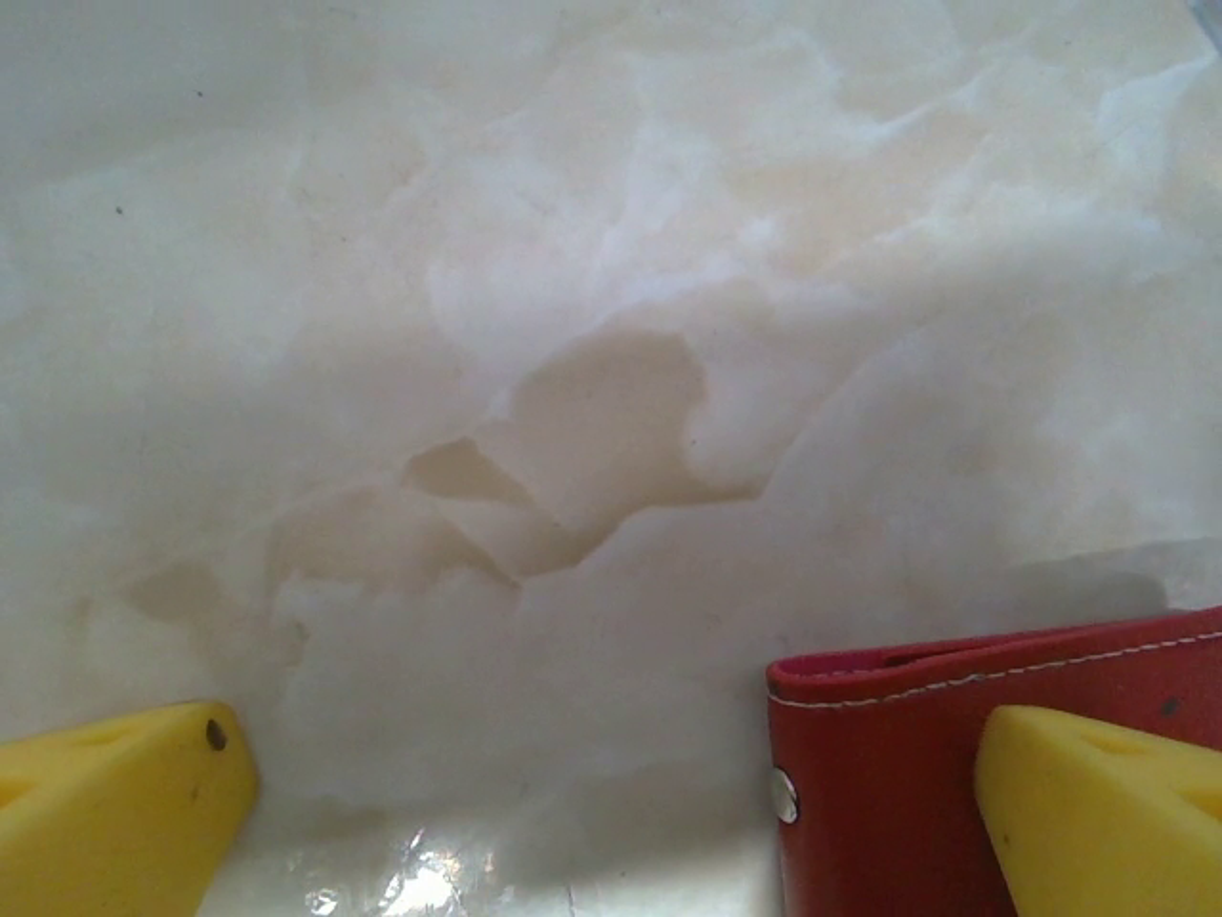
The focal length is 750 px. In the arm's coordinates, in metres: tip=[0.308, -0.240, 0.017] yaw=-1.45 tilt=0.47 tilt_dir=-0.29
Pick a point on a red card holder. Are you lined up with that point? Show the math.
Red card holder: at (875, 726)
Spot straight below the gripper: (595, 721)
Offset right in the image ≈ 0.033 m
Offset up in the image ≈ 0.001 m
Image right, in the arm's axes = (cos(yaw), sin(yaw)) = (cos(-1.45), sin(-1.45)) = (0.121, -0.993)
Image up, in the arm's axes = (-sin(yaw), cos(yaw)) = (0.993, 0.121)
Move = offset right × image right + offset up × image up = 0.033 × (0.121, -0.993) + 0.001 × (0.993, 0.121) = (0.005, -0.033) m
Goal = tip + move = (0.308, -0.240) + (0.005, -0.033) = (0.313, -0.273) m
Length of the move = √(0.005² + (-0.033)²) = 0.033 m
Lined up (within 0.02 m)? 0.033 ≥ 0.02, so no
